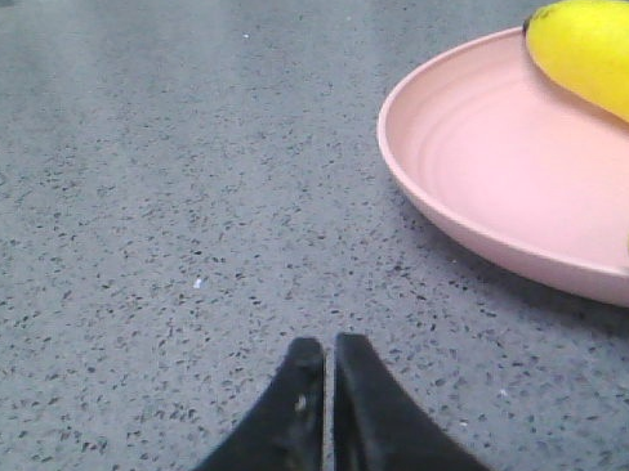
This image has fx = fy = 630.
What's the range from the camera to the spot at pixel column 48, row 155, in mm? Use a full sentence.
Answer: In camera coordinates, the spot at pixel column 48, row 155 has a depth of 327 mm.
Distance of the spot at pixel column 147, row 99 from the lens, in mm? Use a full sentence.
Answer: The distance from the camera to the spot at pixel column 147, row 99 comes out to 376 mm.
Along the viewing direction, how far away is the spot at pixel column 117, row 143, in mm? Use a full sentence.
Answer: The image puts the spot at pixel column 117, row 143 at a depth of 329 mm.
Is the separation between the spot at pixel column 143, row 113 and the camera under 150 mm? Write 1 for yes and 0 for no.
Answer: 0
